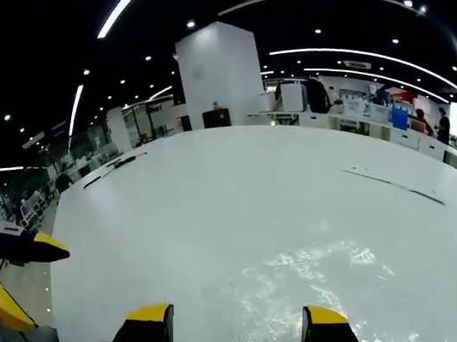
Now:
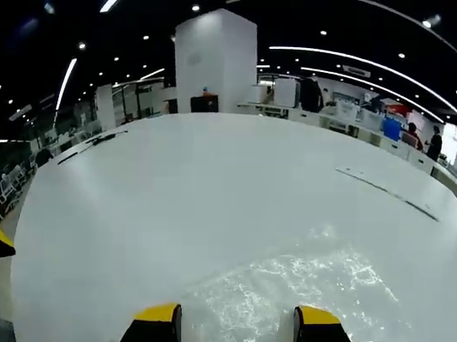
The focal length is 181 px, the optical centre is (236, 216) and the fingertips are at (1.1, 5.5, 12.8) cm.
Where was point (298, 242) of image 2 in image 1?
[307, 243]
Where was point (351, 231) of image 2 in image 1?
[356, 228]
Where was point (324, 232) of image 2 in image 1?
[330, 232]
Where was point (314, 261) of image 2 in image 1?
[320, 259]
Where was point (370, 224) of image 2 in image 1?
[376, 220]
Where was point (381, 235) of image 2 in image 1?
[386, 230]
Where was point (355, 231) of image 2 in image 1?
[360, 228]
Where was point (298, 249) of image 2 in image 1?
[305, 249]
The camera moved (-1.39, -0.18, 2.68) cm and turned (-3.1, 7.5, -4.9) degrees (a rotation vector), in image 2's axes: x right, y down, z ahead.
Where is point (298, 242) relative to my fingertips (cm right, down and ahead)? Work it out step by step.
In image 1: (307, 243)
Lens distortion: small
With the camera's turn undone = (307, 243) rotated by (3.1, -7.5, 4.9) degrees = (278, 237)
Parallax in x = 278 - 298 = -20 px
Pixels from centre = 278 - 236 = 42 px
Depth = (focal length · move right - pixels from centre · move ahead) / parallax = (181 · (-1.39) - 42 · 2.68) / (-20) = (-251.59 - 112.56) / (-20) = -364.15 / (-20) = 18.2 cm
Right of the camera ≈ 6.5 cm
Down from the camera ≈ 2.7 cm
Offset = (right, down, depth) - fingertips = (6.5, 2.7, 18.2) - (1.1, 5.5, 12.8) = (5.4, -2.8, 5.4) cm
Between the fingers? no
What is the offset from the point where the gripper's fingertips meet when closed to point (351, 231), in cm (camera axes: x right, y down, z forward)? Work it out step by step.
In image 1: (356, 228)
Lens distortion: too large to triangulate
Depth by eye ≈ 19.2 cm
Right of the camera ≈ 14.2 cm
Down from the camera ≈ 1.9 cm
Offset = (right, down, depth) - fingertips = (14.2, 1.9, 19.2) - (1.1, 5.5, 12.8) = (13.1, -3.6, 6.4) cm
Between the fingers? no
